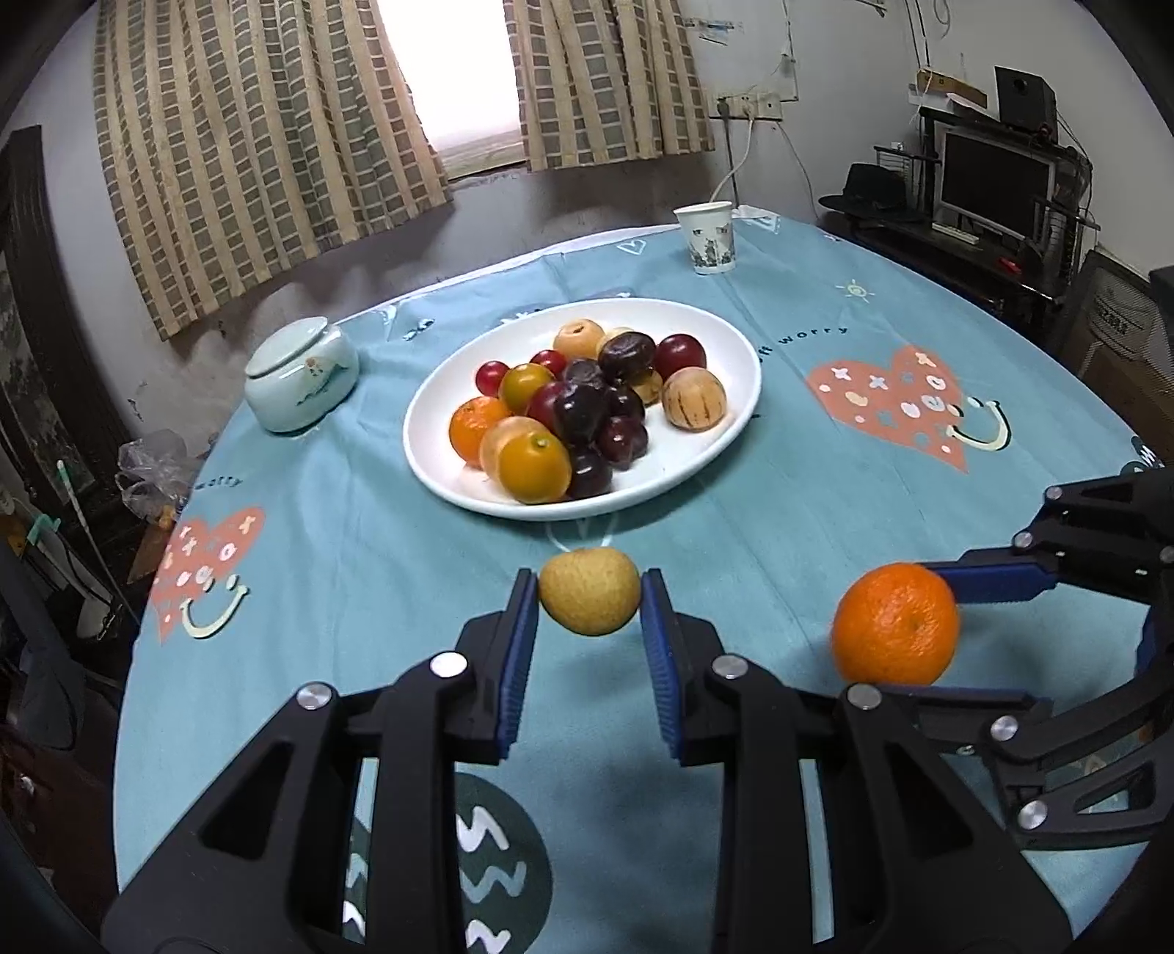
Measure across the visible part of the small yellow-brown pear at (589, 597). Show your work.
Physical size ≈ 2.4 cm
Endpoints: (586, 548), (593, 637)
Size in pixels = √((593 - 586)² + (637 - 548)²) = 89 px
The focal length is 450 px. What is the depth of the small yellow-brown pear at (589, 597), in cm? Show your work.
Depth = focal length × physical size / size in pixels = 450 × 2.4 / 89 = 12.1 cm
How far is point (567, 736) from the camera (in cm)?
16.5
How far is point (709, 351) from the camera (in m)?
0.331
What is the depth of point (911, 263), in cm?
85.5
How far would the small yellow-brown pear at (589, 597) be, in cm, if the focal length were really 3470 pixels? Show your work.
Depth = focal length × physical size / size in pixels = 3470 × 2.4 / 89 = 93.6 cm
